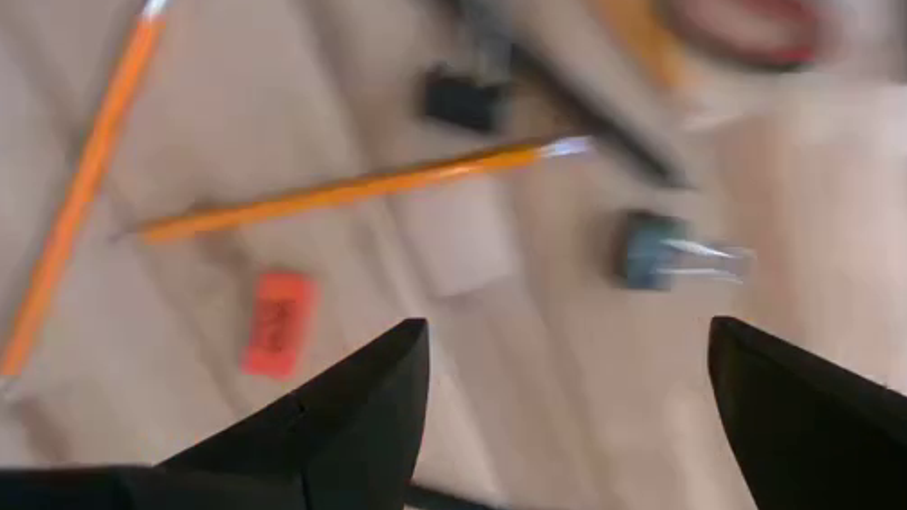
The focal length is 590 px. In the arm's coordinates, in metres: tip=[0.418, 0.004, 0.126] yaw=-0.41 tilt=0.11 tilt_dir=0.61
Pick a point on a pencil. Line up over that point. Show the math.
Pencil: pixel (148, 20)
Where the gripper would land: (530, 200)
Error right in the picture: about -0.133 m
Error up in the picture: about 0.067 m
Picture right, in the arm's axes = (cos(yaw), sin(yaw)) = (cos(-0.41), sin(-0.41)) = (0.917, -0.399)
Picture up, in the arm's axes = (-sin(yaw), cos(yaw)) = (0.399, 0.917)
Move = error right * picture right + error up * picture up = -0.133 * (0.917, -0.399) + 0.067 * (0.399, 0.917) = (-0.095, 0.115) m
Target = tip + move = (0.418, 0.004) + (-0.095, 0.115) = (0.323, 0.119) m
Length of the move = sqrt((-0.095)^2 + 0.115^2) = 0.149 m
Lined up before moving (within 0.02 m)? 0.149 >= 0.02, so no
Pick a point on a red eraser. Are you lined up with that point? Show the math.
Red eraser: pixel (282, 312)
Where the gripper would land: (530, 200)
Error right in the picture: about -0.101 m
Error up in the picture: about -0.044 m
Picture right, in the arm's axes = (cos(yaw), sin(yaw)) = (cos(-0.41), sin(-0.41)) = (0.917, -0.399)
Picture up, in the arm's axes = (-sin(yaw), cos(yaw)) = (0.399, 0.917)
Move = error right * picture right + error up * picture up = -0.101 * (0.917, -0.399) + (-0.044) * (0.399, 0.917) = (-0.110, 0.000) m
Target = tip + move = (0.418, 0.004) + (-0.110, 0.000) = (0.308, 0.004) m
Length of the move = sqrt((-0.110)^2 + 0.000^2) = 0.110 m
Lined up (within 0.02 m)? 0.110 >= 0.02, so no
